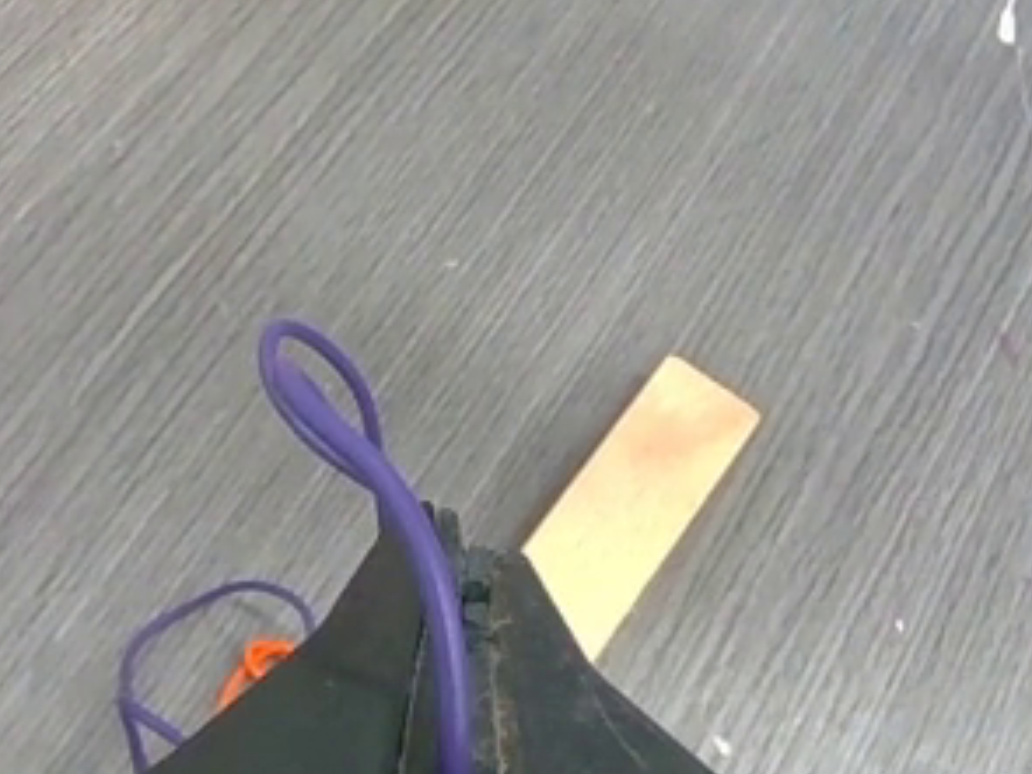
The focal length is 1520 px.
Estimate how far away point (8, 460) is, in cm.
31.1
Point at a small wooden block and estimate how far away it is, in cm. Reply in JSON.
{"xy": [627, 506], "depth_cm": 31.2}
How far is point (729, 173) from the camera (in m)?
0.374
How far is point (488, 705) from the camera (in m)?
0.103
